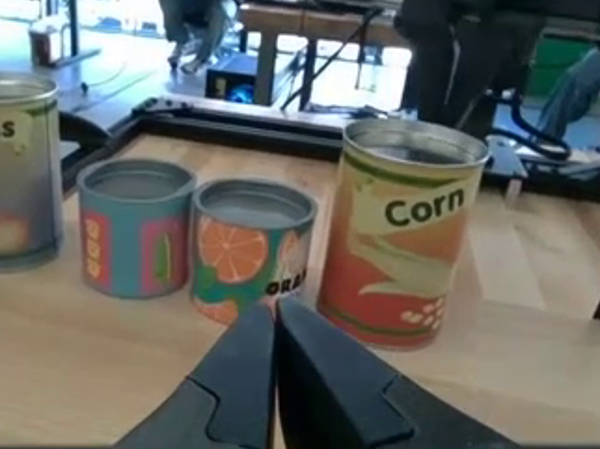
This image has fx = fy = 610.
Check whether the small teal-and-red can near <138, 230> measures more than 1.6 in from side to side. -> Yep
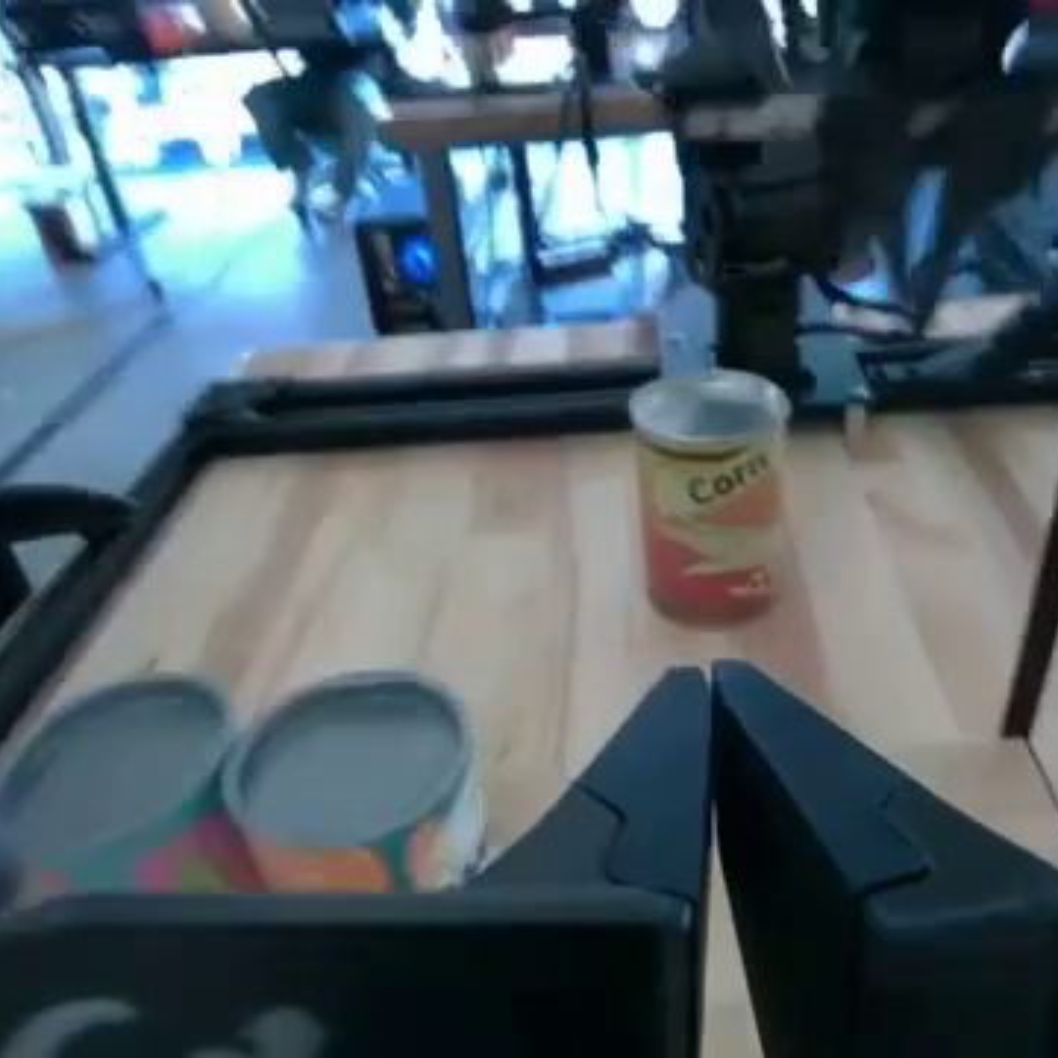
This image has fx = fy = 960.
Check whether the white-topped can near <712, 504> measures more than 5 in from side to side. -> Nope
